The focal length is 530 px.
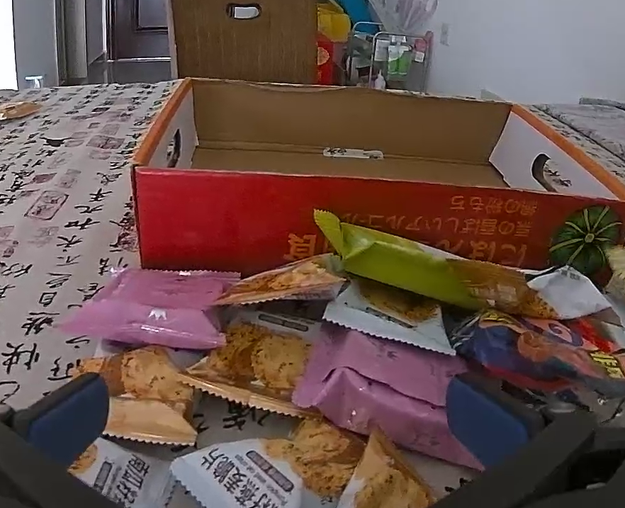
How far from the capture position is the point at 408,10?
90.35 inches

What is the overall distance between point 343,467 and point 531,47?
1527mm

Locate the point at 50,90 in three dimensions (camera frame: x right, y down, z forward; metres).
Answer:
(-0.380, -0.240, 0.682)

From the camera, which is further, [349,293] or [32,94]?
[32,94]

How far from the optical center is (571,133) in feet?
2.33

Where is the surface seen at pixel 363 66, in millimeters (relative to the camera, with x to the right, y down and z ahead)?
(225, -804, 2184)

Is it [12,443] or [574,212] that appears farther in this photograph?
[574,212]

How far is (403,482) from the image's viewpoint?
0.534ft

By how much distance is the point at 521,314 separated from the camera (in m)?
0.22

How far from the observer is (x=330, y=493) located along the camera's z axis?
16.4 centimetres

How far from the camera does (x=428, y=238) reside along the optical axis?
30.7 centimetres

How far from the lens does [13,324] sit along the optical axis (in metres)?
0.25

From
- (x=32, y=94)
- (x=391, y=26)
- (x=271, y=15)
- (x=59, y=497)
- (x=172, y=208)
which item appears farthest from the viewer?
(x=391, y=26)

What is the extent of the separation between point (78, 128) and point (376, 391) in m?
0.48

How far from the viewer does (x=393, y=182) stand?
0.29 m

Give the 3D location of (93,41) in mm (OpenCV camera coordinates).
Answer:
(-1754, -1724, 3780)

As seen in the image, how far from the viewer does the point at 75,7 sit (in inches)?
131.49

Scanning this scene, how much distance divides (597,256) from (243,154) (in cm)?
32.1

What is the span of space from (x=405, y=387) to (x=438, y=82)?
203.3 centimetres

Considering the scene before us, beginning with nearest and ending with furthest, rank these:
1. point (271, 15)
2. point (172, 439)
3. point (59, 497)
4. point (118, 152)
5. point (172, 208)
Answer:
point (59, 497) → point (172, 439) → point (172, 208) → point (118, 152) → point (271, 15)

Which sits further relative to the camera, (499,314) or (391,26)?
(391,26)

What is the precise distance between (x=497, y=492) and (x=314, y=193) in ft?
0.75

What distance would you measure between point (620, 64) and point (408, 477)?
1206 millimetres
